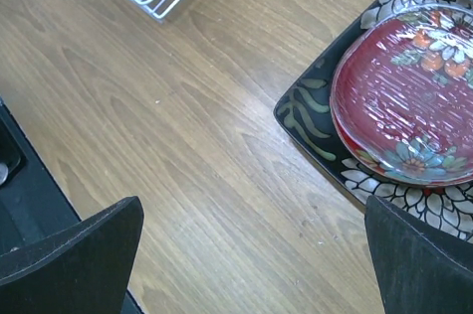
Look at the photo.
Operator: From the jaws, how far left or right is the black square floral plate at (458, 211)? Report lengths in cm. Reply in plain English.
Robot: The off-center distance of the black square floral plate at (458, 211) from the gripper centerline is 14.9 cm to the right.
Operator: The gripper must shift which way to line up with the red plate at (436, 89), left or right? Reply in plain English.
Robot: From the hand's current position, the red plate at (436, 89) is to the right.
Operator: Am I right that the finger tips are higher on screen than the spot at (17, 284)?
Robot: Yes.
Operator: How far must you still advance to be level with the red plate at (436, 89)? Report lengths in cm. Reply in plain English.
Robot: The fingertips would come level with the red plate at (436, 89) after a forward move of 16.2 cm.
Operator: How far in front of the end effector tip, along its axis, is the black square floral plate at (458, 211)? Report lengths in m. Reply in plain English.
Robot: The forward offset of the black square floral plate at (458, 211) from the gripper's fingertips along the approach axis is 0.072 m.
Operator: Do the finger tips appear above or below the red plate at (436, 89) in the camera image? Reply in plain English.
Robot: In the camera image, the finger tips are below the red plate at (436, 89).
